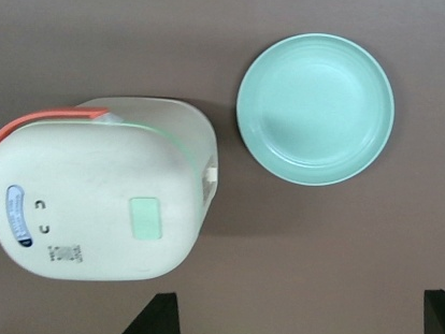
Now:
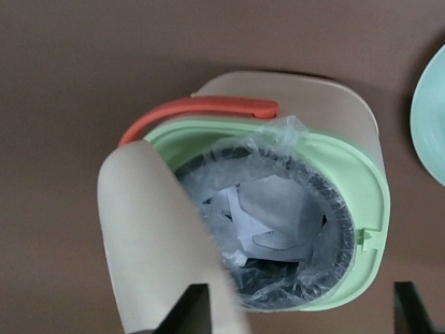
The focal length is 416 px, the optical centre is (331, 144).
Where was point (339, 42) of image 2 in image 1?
[178, 70]
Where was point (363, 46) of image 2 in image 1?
[197, 72]
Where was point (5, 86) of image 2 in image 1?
out of view
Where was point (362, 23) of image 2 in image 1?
[194, 55]
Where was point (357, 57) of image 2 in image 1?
[194, 81]
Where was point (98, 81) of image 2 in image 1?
out of view
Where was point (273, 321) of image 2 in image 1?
hidden
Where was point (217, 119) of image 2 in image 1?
[56, 118]
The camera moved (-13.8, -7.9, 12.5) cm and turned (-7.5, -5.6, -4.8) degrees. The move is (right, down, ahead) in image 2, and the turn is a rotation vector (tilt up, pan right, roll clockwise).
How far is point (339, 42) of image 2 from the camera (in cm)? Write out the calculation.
Match in image 1: (178, 70)
Lens distortion: small
With the camera's turn undone = (178, 70) rotated by (7.5, 5.6, 4.8) degrees = (227, 4)
Shift in x = 227 − 339 = -112 px
Pixels from centre = 227 − 331 = -104 px
Depth = (focal length × move right − pixels from centre × move ahead) / shift = (416 × (-13.8) − (-104) × 12.5) / (-112) = (-5740.8 − (-1300)) / (-112) = -4440.8 / (-112) = 39.6 cm
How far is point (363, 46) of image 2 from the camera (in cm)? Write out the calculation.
Match in image 1: (197, 72)
Lens distortion: small
With the camera's turn undone = (197, 72) rotated by (7.5, 5.6, 4.8) degrees = (246, 7)
Shift in x = 246 − 363 = -117 px
Pixels from centre = 246 − 331 = -85 px
Depth = (focal length × move right − pixels from centre × move ahead) / shift = (416 × (-13.8) − (-85) × 12.5) / (-117) = (-5740.8 − (-1062.5)) / (-117) = -4678.3 / (-117) = 40.0 cm
